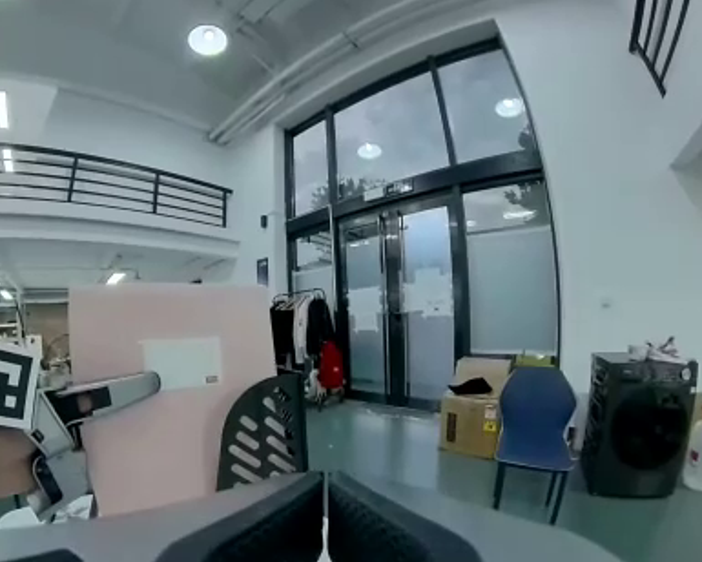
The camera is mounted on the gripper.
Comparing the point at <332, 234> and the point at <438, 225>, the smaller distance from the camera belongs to the point at <438, 225>.
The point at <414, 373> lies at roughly 3.11 meters from the camera.
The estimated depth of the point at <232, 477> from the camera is 0.24 meters.
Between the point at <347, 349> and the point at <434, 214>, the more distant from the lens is the point at <347, 349>.
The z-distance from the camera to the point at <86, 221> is 2.81 meters.
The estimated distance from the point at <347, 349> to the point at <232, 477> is 3.50 meters.
